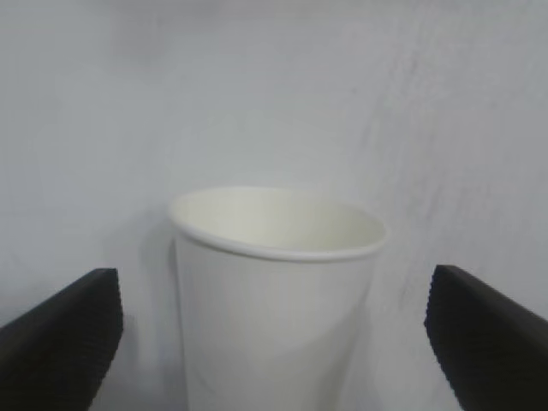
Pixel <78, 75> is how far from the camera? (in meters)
Looks like 0.201 m.
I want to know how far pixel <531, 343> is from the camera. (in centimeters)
8.1 cm, roughly.
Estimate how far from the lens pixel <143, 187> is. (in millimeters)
It's 204 mm away.
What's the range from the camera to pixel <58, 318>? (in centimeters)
The depth is 9.1 cm.
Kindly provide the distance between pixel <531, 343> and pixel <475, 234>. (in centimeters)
Roughly 12.0 cm.
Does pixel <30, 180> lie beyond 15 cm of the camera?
Yes.
